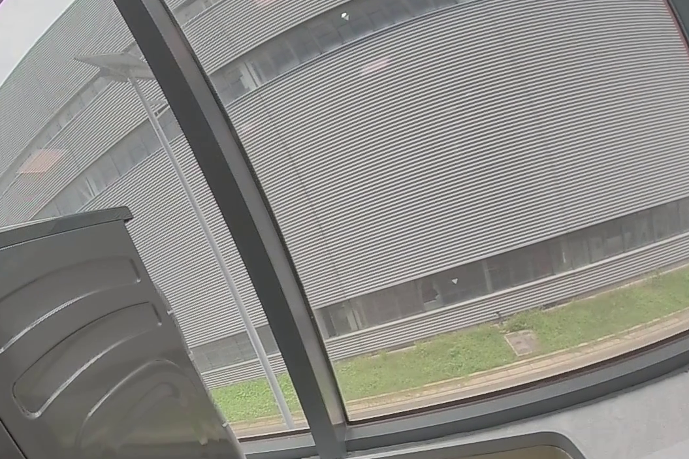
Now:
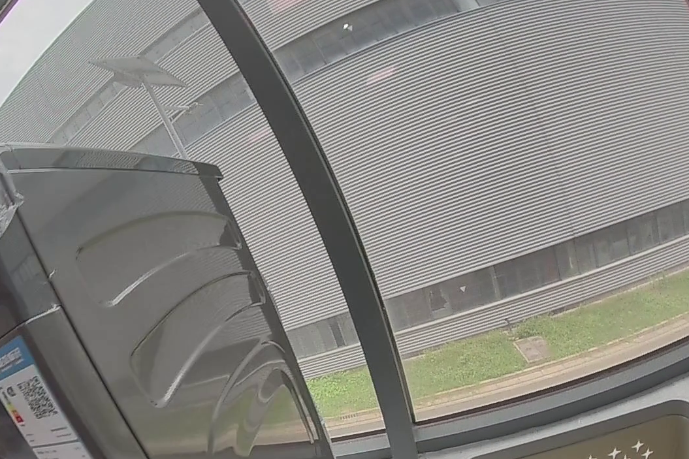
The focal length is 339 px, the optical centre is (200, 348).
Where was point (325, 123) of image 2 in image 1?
[256, 145]
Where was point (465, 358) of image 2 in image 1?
[394, 364]
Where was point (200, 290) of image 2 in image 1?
[85, 327]
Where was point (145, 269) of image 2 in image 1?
[31, 320]
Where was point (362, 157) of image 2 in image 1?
[290, 177]
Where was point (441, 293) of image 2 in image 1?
[368, 304]
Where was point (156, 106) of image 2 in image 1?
[106, 130]
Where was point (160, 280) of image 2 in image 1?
[45, 326]
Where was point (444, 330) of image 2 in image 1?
[371, 338]
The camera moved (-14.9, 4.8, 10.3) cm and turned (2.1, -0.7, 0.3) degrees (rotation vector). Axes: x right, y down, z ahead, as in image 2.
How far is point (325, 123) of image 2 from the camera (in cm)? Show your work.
Match in image 1: (256, 145)
Lens distortion: too large to triangulate
Depth by eye ≈ 68.8 cm
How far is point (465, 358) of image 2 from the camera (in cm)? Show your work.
Match in image 1: (394, 364)
Lens distortion: too large to triangulate
Depth by eye ≈ 75.8 cm
